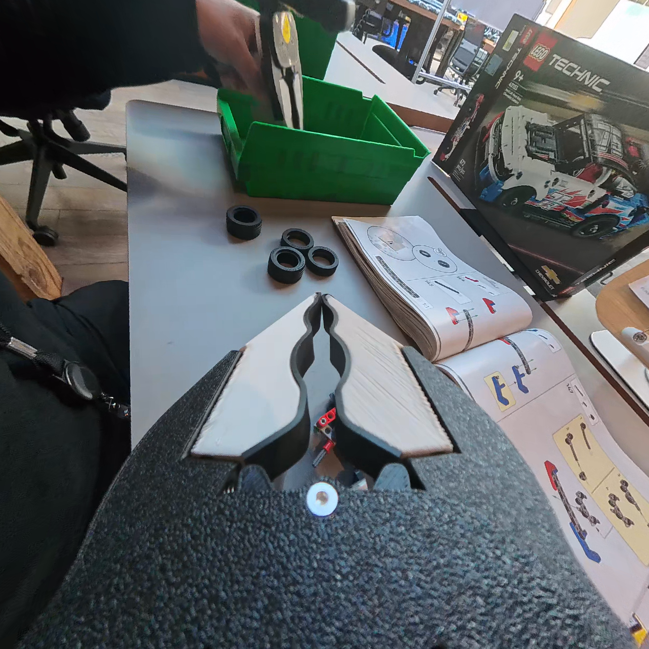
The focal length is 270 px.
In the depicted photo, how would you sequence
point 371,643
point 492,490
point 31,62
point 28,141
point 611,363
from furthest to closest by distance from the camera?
point 28,141 > point 611,363 > point 31,62 > point 492,490 > point 371,643

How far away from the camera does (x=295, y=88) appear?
381mm

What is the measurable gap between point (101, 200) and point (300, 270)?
4.599 ft

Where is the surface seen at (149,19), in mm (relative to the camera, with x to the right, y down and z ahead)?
(-188, -329, 294)

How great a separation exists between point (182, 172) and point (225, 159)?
83mm

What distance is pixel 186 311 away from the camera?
0.894 feet

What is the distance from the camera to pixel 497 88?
0.539m

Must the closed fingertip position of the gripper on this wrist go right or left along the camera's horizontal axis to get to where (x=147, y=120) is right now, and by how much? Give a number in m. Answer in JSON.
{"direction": "left", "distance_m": 0.287}

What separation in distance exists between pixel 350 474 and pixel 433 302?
212 millimetres

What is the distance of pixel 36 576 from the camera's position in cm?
17.7

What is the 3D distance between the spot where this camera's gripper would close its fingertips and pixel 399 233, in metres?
0.349

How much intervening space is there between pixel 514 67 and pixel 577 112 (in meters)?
0.169

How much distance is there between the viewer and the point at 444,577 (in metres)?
0.042

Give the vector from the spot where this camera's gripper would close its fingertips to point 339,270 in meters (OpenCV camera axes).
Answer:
(0.020, -0.059, 0.217)

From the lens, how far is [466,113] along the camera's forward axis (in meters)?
0.601

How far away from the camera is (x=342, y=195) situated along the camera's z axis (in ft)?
1.490

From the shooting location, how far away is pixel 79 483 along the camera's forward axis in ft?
0.691

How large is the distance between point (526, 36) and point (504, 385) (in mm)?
630

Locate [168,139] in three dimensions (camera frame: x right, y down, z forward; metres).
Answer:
(-0.246, -0.291, 0.429)

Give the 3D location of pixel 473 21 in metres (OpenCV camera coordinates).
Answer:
(1.941, -3.937, 3.541)

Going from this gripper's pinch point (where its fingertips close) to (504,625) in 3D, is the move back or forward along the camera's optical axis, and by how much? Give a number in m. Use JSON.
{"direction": "back", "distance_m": 0.115}

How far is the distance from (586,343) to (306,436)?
1.817ft

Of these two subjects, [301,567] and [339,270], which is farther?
[339,270]

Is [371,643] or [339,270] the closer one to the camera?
[371,643]

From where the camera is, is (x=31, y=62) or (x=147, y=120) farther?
(x=147, y=120)

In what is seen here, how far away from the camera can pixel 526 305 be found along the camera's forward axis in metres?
0.376

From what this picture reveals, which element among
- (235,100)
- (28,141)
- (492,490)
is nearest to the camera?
(492,490)
